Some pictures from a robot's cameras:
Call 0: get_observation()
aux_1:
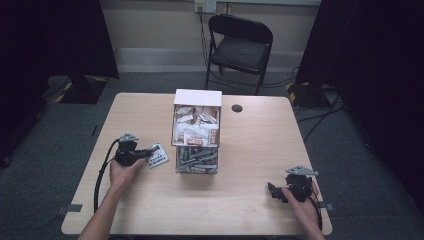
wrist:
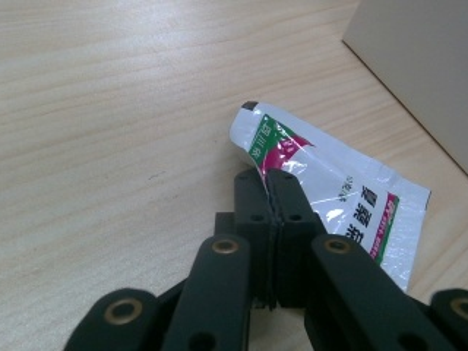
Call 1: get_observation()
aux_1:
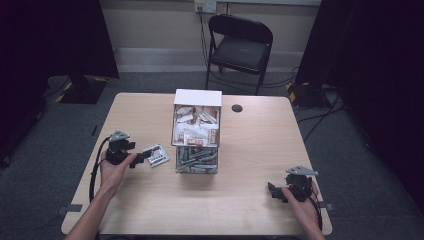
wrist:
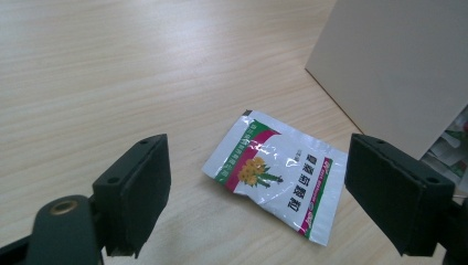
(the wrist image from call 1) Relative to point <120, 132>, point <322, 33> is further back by 0.04 m.
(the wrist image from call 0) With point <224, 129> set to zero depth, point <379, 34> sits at 0.02 m.
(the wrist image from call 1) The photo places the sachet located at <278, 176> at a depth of 0.15 m.
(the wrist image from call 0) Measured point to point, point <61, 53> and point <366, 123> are 0.15 m apart.
